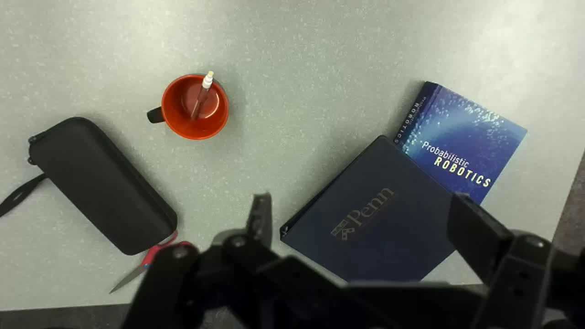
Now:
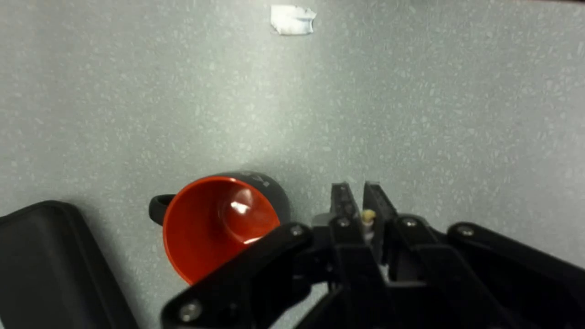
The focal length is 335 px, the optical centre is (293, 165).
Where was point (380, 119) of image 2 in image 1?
[276, 38]
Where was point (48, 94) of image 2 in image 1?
[43, 43]
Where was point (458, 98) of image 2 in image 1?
[315, 21]
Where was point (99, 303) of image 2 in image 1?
[129, 173]
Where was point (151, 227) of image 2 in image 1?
[146, 125]
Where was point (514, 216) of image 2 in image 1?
[349, 83]
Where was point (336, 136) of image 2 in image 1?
[253, 51]
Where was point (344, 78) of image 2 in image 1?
[252, 14]
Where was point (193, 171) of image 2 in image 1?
[167, 84]
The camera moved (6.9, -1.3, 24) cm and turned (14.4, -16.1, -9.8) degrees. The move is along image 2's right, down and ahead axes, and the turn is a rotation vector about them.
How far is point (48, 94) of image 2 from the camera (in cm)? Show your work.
Same point in image 1: (43, 43)
Lens distortion: small
Without the rotation = (43, 43) rotated by (-14.4, 16.1, 9.8) degrees = (189, 117)
Disparity in x = 189 - 48 = 141 px
Pixels from centre = 189 - 293 = -104 px
Depth = (focal length * move right - pixels from centre * move ahead) / disparity = (335 * 6.9 - (-104) * 24) / 141 = (2311.5 - (-2496)) / 141 = 4807.5 / 141 = 34.1 cm
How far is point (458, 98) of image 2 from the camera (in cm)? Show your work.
Same point in image 1: (315, 21)
Lens distortion: small
Without the rotation = (315, 21) rotated by (-14.4, 16.1, 9.8) degrees = (426, 120)
Disparity in x = 426 - 458 = -32 px
Pixels from centre = 426 - 293 = 133 px
Depth = (focal length * move right - pixels from centre * move ahead) / disparity = (335 * 6.9 - 133 * 24) / (-32) = (2311.5 - 3192) / (-32) = -880.5 / (-32) = 27.5 cm
